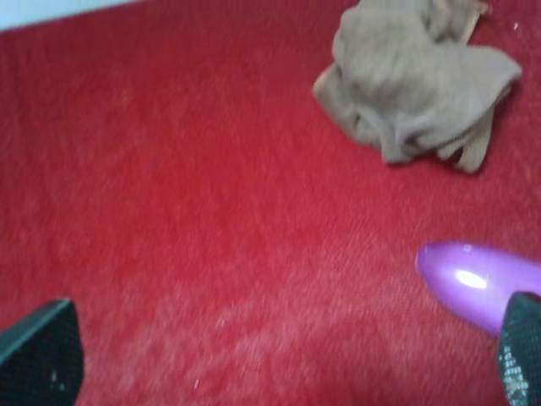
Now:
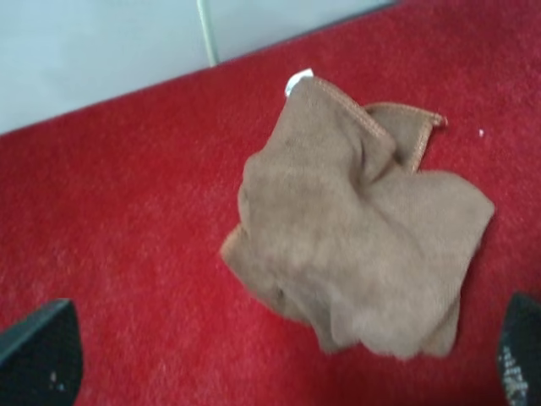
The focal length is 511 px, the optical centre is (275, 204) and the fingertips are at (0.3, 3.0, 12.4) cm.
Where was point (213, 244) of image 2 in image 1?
[303, 87]
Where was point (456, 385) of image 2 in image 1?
[481, 201]
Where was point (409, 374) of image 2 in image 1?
[445, 189]
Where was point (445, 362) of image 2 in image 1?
[471, 184]
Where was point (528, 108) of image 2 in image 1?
out of view
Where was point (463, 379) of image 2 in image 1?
[486, 197]
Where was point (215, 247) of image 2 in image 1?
[305, 90]
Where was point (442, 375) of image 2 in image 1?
[470, 194]
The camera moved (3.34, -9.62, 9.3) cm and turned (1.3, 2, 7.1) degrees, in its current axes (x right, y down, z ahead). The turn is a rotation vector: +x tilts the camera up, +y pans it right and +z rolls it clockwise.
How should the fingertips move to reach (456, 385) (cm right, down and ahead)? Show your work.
Same point in image 1: (481, 201)
Lens distortion: small
Corrected for the turn = (481, 201) rotated by (-1.3, -2, -7.1) degrees = (459, 189)
Disparity in y = 189 - 385 = -196 px
Pixels from centre = 189 - 204 = -15 px
Depth = (focal length * move down - pixels from centre * move ahead) / disparity = (511 * (-9.62) - (-15) * 9.3) / (-196) = (-4915.82 - (-139.5)) / (-196) = -4776.32 / (-196) = 24.4 cm
Right of the camera: about 8.5 cm
Down from the camera: about 8.5 cm
From the fingertips = (right, down, depth) - fingertips = (8.5, 8.5, 24.4) - (0.3, 3.0, 12.4) = (8.2, 5.5, 12.0) cm
Between the fingers? no
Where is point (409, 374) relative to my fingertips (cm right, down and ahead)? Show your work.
Same point in image 1: (445, 189)
Lens distortion: small
Corrected for the turn = (445, 189) rotated by (-1.3, -2, -7.1) degrees = (423, 181)
Disparity in y = 181 - 374 = -193 px
Pixels from centre = 181 - 204 = -23 px
Depth = (focal length * move down - pixels from centre * move ahead) / disparity = (511 * (-9.62) - (-23) * 9.3) / (-193) = (-4915.82 - (-213.9)) / (-193) = -4701.92 / (-193) = 24.4 cm
Right of the camera: about 6.3 cm
Down from the camera: about 8.0 cm
From the fingertips = (right, down, depth) - fingertips = (6.3, 8.0, 24.4) - (0.3, 3.0, 12.4) = (6.0, 5.0, 12.0) cm
Between the fingers? no
